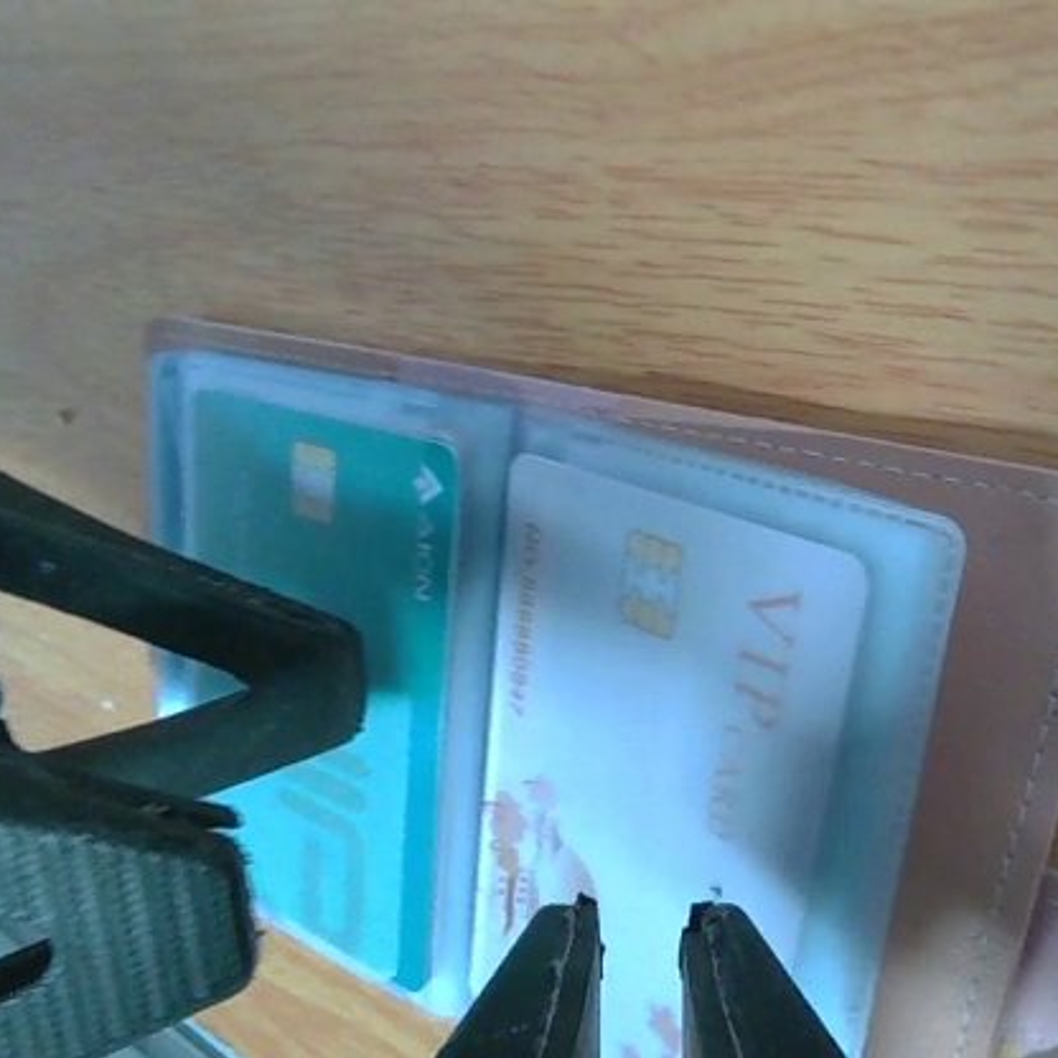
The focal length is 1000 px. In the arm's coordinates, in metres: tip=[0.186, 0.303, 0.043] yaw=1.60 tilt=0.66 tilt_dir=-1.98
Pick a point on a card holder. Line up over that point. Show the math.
Card holder: pixel (1005, 998)
Spot straight below the gripper: (752, 874)
Offset right in the image: about 0.027 m
Offset up in the image: about -0.010 m
Image right, in the arm's axes = (cos(yaw), sin(yaw)) = (cos(1.60), sin(1.60)) = (-0.029, 1.000)
Image up, in the arm's axes = (-sin(yaw), cos(yaw)) = (-1.000, -0.029)
Move = offset right * image right + offset up * image up = 0.027 * (-0.029, 1.000) + (-0.010) * (-1.000, -0.029) = (0.009, 0.027) m
Target = tip + move = (0.186, 0.303) + (0.009, 0.027) = (0.195, 0.330) m
Distance to move = sqrt(0.009^2 + 0.027^2) = 0.028 m
Lined up to begin with (within 0.02 m)? 0.028 >= 0.02, so no
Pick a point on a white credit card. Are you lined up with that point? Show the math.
White credit card: pixel (677, 637)
Spot straight below the gripper: (752, 874)
Offset right in the image: about -0.010 m
Offset up in the image: about 0.026 m
Image right, in the arm's axes = (cos(yaw), sin(yaw)) = (cos(1.60), sin(1.60)) = (-0.029, 1.000)
Image up, in the arm's axes = (-sin(yaw), cos(yaw)) = (-1.000, -0.029)
Move = offset right * image right + offset up * image up = -0.010 * (-0.029, 1.000) + 0.026 * (-1.000, -0.029) = (-0.026, -0.011) m
Target = tip + move = (0.186, 0.303) + (-0.026, -0.011) = (0.160, 0.292) m
Distance to move = sqrt((-0.026)^2 + (-0.011)^2) = 0.028 m
Lined up (within 0.02 m)? 0.028 >= 0.02, so no
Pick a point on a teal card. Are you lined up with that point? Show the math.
Teal card: pixel (326, 509)
Spot straight below the gripper: (752, 874)
Offset right in the image: about -0.069 m
Offset up in the image: about 0.038 m
Image right, in the arm's axes = (cos(yaw), sin(yaw)) = (cos(1.60), sin(1.60)) = (-0.029, 1.000)
Image up, in the arm's axes = (-sin(yaw), cos(yaw)) = (-1.000, -0.029)
Move = offset right * image right + offset up * image up = -0.069 * (-0.029, 1.000) + 0.038 * (-1.000, -0.029) = (-0.036, -0.070) m
Target = tip + move = (0.186, 0.303) + (-0.036, -0.070) = (0.150, 0.233) m
Distance to move = sqrt((-0.036)^2 + (-0.070)^2) = 0.079 m
Lined up (within 0.02 m)? 0.079 >= 0.02, so no
